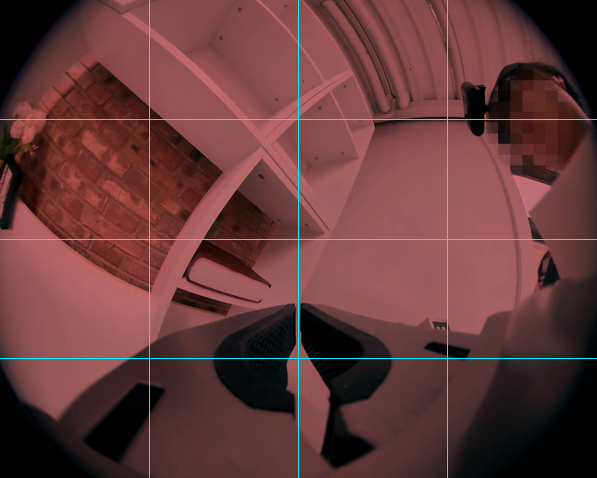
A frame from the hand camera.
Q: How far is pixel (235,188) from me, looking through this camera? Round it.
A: 8 in
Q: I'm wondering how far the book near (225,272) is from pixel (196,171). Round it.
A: 15 in
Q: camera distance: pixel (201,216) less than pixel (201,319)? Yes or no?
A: Yes
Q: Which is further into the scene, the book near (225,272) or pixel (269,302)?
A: Pixel (269,302)
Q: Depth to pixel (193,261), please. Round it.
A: 7 in
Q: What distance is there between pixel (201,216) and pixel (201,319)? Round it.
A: 16 in
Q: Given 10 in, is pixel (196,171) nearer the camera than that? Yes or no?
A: No
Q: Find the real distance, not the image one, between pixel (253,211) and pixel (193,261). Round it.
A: 16 in
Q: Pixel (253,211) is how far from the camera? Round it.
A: 22 in
